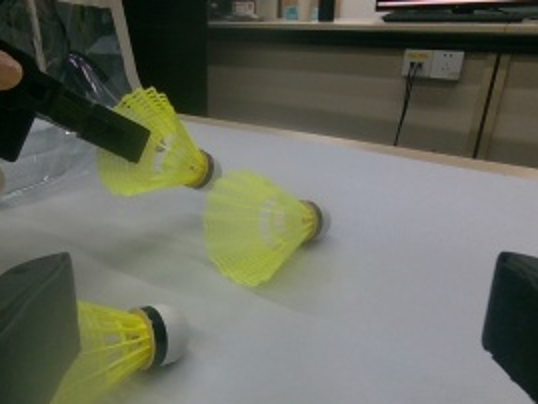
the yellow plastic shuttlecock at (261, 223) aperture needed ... 6.0cm
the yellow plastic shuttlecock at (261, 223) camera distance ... 26.5cm
